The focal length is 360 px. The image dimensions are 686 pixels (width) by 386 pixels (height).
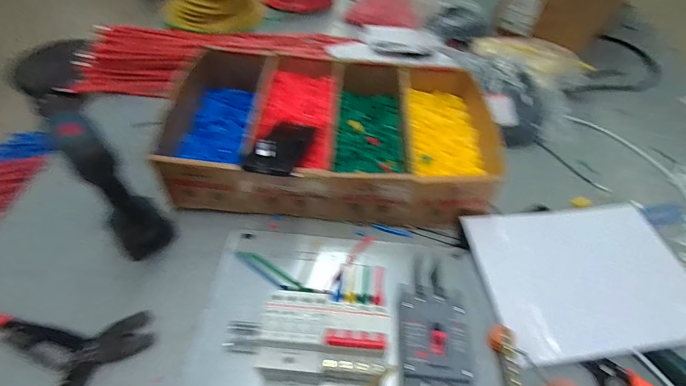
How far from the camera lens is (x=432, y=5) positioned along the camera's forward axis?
3.308 feet

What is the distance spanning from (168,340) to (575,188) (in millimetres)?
740

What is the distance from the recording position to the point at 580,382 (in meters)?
0.45

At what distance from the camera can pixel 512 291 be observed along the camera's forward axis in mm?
501

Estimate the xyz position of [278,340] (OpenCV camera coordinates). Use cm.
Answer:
(-6.9, 15.9, 38.6)

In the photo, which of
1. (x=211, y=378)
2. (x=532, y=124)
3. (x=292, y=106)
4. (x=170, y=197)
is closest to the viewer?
(x=211, y=378)

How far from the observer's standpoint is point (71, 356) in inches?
16.95

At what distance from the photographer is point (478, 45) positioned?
96.4 cm

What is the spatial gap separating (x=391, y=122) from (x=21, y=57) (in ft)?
4.66

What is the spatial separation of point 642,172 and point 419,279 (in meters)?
0.53

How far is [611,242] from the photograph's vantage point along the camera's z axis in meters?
0.55

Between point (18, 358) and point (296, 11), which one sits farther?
point (296, 11)

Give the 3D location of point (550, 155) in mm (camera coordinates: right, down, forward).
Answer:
(423, -78, 730)

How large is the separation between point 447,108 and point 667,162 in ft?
1.52

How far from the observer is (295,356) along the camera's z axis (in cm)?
39.4

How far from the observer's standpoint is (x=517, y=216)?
1.883 ft

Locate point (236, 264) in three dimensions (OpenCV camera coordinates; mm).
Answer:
(-155, 104, 516)

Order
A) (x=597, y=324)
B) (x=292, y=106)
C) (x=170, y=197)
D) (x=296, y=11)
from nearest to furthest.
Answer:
(x=597, y=324) → (x=170, y=197) → (x=292, y=106) → (x=296, y=11)

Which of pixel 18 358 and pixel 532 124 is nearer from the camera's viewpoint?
pixel 18 358

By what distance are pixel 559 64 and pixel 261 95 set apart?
0.72 m

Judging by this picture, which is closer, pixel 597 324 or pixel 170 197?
pixel 597 324

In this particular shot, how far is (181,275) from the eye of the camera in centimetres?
51.4
